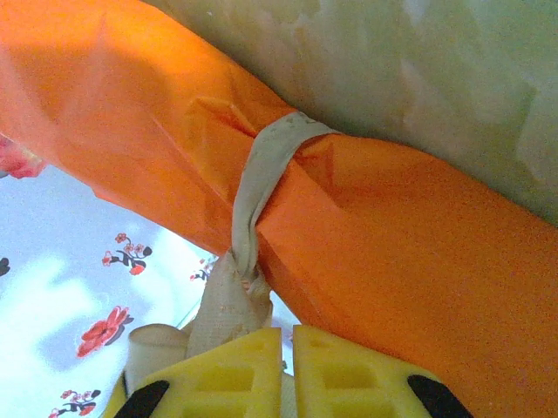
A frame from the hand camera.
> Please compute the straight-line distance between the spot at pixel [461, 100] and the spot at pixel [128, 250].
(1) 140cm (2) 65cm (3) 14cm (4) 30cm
2
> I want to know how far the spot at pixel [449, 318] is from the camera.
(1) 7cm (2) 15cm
1
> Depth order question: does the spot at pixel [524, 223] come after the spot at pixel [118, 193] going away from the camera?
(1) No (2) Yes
1
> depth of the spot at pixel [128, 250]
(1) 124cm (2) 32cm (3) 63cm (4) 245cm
3
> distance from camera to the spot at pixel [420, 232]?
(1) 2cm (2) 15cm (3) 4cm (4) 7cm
4
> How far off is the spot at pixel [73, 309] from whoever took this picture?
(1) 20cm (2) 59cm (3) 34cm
2
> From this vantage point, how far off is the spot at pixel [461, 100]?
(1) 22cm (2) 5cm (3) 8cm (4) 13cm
3
